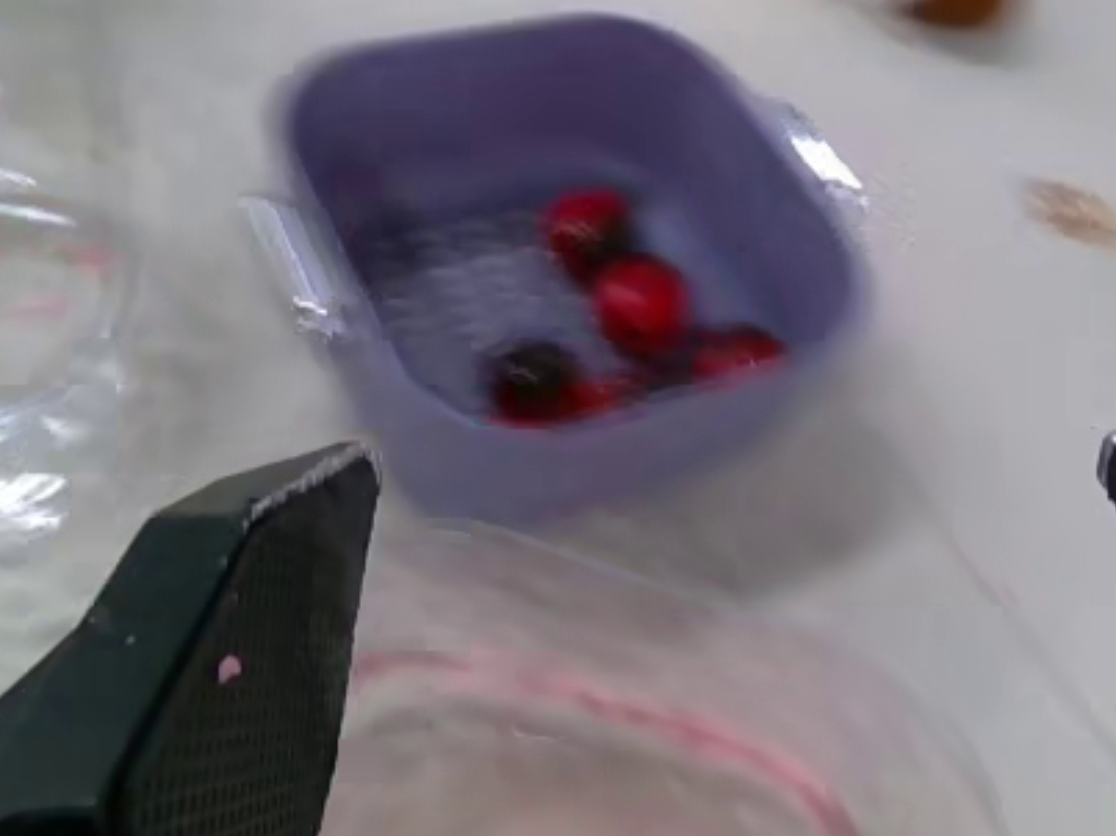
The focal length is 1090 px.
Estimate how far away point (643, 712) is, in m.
0.272
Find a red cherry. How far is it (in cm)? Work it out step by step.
Position in the image: (638, 289)
Edge pixels: (641, 256), (641, 355)
Size in pixels = 355 - 256 = 99 px
Real size ≈ 3.2 cm
Depth = focal length · real size / size in pixels = 1090 · 3.2 / 99 = 35.2 cm
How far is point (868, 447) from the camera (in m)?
0.342
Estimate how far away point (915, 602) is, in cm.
31.3
